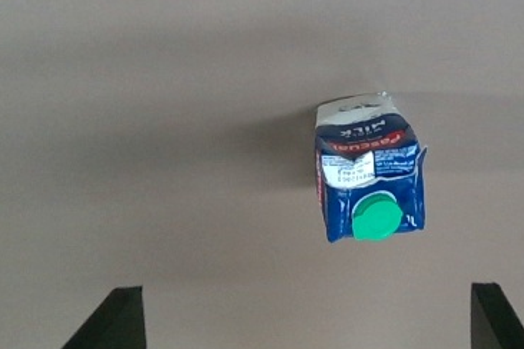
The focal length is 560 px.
1. From the wrist camera, does the dark blue milk carton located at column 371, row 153 show up left or right of the gripper? Tell me briefly.
Hmm, right.
2. Forward distance along the approach axis, fingertips to the dark blue milk carton? I need it in m. Tell me briefly.
0.195 meters more.
